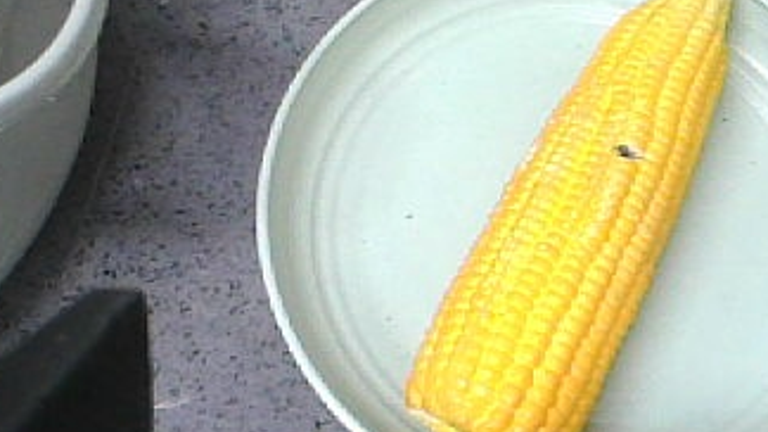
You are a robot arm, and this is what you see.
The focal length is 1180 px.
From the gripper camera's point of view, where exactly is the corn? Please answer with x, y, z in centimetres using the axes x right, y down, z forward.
[1.4, 5.6, 31.8]

